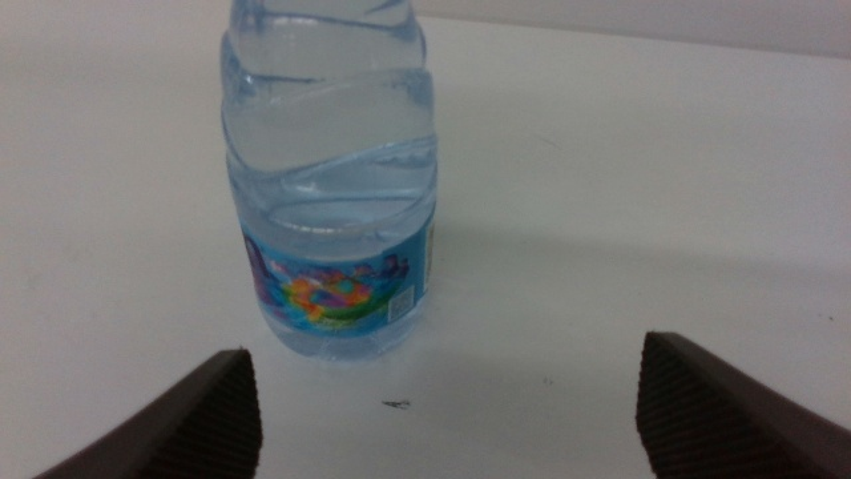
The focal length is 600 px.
What's the approach distance from the fingertips to the bottle at (333,186)? Answer: About 6.5 centimeters
How far to the side of the end effector does the bottle at (333,186) lie? Answer: 3.2 centimeters to the left
Which direction, up or down in its own view, must the hand go to point right at the bottle at (333,186)? Answer: Up
